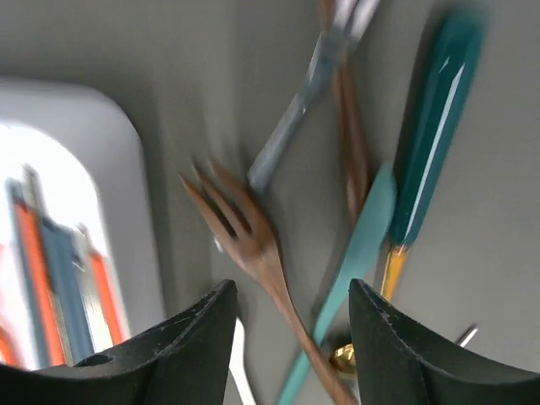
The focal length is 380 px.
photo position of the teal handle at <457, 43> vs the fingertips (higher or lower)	higher
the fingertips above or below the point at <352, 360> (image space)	above
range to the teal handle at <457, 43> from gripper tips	10.0 cm
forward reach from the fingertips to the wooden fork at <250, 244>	1.8 cm
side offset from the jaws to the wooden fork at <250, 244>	1.7 cm to the left
